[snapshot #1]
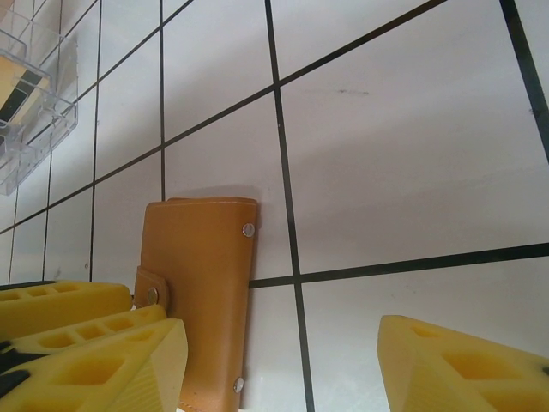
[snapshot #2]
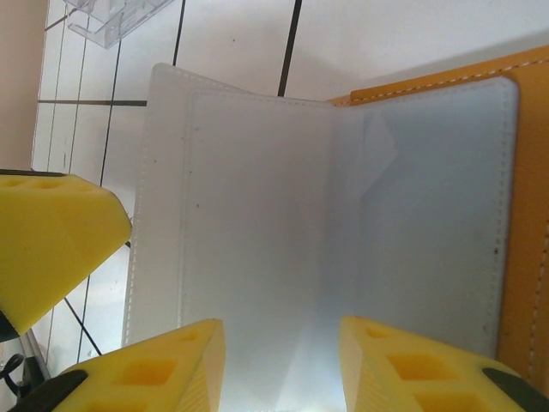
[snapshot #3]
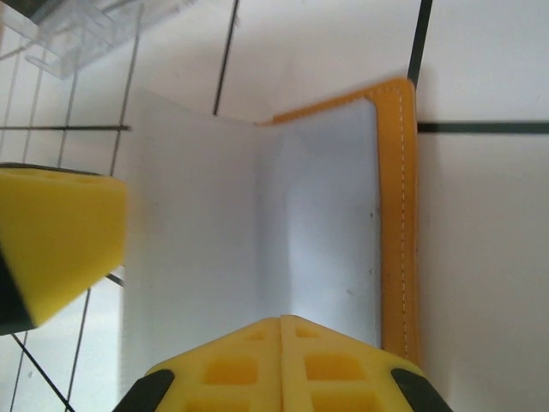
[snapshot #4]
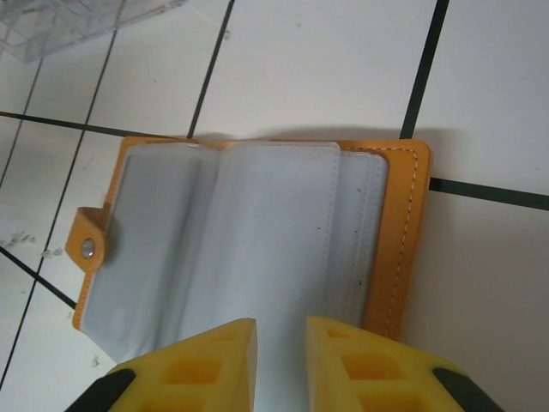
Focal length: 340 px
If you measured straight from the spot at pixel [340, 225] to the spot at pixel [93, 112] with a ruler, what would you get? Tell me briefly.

Around 19 cm.

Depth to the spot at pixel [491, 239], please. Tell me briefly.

Looks like 9 cm.

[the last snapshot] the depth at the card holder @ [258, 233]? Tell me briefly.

11 cm from the camera.

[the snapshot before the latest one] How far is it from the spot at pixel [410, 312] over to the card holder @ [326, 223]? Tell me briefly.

approx 4 cm

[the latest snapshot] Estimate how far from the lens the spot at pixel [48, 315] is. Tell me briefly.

Maybe 20 cm.

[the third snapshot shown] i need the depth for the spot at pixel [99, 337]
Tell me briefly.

I'd estimate 22 cm.

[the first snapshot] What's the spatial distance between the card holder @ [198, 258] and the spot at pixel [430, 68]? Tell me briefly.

I get 13 cm.

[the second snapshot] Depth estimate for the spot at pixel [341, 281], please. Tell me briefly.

Around 11 cm.

